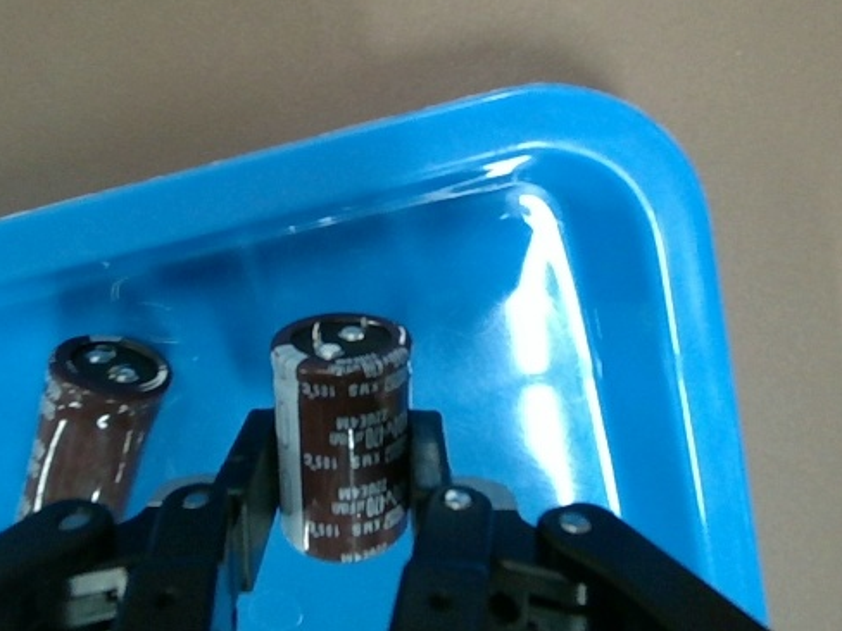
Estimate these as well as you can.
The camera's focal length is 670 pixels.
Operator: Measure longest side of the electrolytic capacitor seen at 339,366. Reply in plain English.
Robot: It's about 5.1 cm long.
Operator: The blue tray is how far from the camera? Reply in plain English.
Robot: Close to 16.6 cm.
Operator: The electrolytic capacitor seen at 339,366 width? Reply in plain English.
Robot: 2.7 cm, roughly.
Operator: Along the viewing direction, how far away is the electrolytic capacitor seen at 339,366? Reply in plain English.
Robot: The depth is 13.1 cm.
